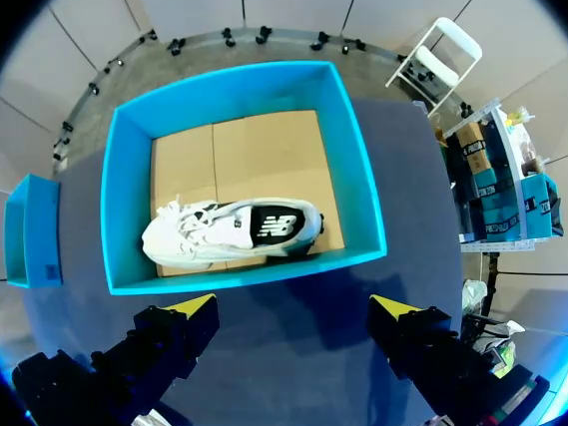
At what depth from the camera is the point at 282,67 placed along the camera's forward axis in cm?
26.6

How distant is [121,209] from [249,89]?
285mm

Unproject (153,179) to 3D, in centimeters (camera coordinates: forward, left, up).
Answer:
(36.2, 26.4, 7.1)

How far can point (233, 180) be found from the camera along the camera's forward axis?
371 mm

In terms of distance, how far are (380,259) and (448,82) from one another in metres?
1.50

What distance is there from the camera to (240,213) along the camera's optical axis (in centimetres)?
26.1

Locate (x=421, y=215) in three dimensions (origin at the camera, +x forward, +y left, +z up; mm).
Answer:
(383, -295, -3)

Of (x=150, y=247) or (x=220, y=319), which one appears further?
(x=220, y=319)

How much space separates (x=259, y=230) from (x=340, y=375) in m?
0.34

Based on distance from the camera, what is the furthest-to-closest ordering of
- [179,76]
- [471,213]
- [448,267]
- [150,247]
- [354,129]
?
[179,76], [471,213], [448,267], [150,247], [354,129]

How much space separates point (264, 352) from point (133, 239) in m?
0.31

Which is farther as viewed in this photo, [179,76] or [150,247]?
[179,76]

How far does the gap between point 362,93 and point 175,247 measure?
1.61 m

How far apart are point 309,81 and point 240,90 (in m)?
0.12

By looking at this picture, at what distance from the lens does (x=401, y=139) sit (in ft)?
1.34

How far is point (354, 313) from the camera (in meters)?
0.35

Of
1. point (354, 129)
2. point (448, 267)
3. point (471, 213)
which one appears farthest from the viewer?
point (471, 213)

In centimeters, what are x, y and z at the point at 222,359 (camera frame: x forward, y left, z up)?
(32.2, 12.4, -28.1)

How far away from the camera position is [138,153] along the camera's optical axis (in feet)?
1.04

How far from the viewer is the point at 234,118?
38.4cm

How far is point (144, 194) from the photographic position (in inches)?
13.27

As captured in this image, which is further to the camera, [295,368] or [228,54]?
[228,54]

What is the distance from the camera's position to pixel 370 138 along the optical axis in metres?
0.40
